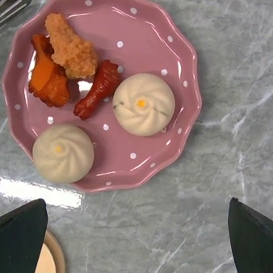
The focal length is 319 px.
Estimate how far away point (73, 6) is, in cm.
30.6
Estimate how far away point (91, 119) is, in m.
0.327
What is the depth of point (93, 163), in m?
0.334
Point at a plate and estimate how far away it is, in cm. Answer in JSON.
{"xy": [149, 48], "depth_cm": 31.3}
